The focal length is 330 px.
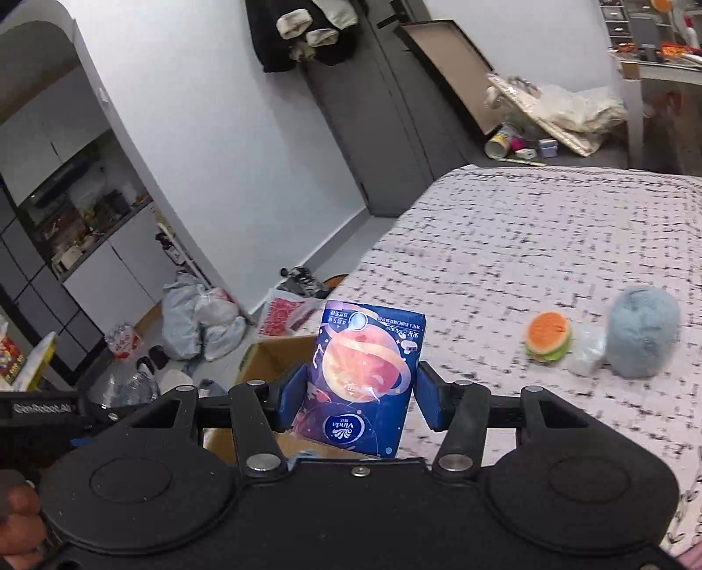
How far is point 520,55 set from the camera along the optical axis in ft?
2.578

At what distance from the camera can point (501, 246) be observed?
480 millimetres

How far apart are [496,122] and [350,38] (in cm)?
73.6

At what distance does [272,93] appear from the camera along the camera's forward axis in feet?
4.278

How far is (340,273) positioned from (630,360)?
1381mm

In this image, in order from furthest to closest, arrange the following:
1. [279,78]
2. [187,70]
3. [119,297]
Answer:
[119,297] → [279,78] → [187,70]

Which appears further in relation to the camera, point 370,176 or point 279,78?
point 370,176

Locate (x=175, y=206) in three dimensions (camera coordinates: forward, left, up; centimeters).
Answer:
(113.2, 73.7, 33.2)

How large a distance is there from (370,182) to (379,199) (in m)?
0.110

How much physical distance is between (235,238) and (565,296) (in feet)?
4.262

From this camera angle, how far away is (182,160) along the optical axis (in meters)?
1.109

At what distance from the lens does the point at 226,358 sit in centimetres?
137.7

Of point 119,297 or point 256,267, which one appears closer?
point 256,267

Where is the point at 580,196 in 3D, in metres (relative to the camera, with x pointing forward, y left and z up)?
(0.473, -0.393, 0.167)

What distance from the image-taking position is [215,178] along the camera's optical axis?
122.6 centimetres

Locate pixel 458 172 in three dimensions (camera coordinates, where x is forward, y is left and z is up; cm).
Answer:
(74.2, -24.0, 28.6)

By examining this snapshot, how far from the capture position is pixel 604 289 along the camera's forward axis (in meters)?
0.320

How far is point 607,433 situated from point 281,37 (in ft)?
4.845

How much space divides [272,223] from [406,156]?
2.294 ft

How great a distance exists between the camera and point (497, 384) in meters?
0.317

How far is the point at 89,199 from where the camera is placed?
1.911 m

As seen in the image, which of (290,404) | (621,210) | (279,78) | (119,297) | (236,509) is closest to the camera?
(236,509)
